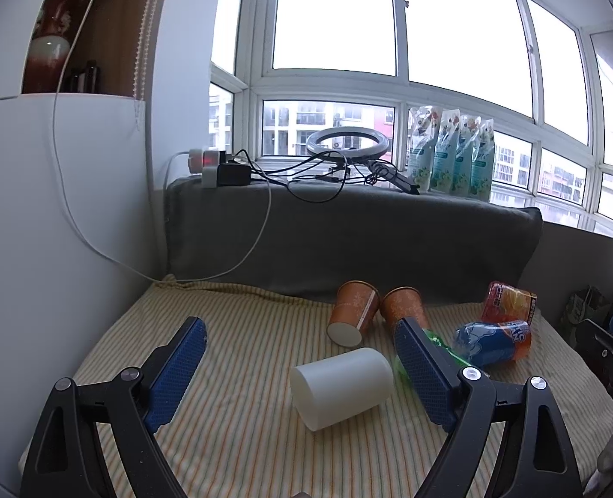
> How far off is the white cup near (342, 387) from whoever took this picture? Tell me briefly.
I'd say 0.222 metres.
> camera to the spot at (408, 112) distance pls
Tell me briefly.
The depth is 1.048 metres.
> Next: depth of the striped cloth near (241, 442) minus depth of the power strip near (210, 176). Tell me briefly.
My estimate is -0.251 metres.
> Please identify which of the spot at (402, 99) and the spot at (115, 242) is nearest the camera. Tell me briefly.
Should be the spot at (115, 242).
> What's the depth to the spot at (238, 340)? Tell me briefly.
Somewhere near 0.361 metres.
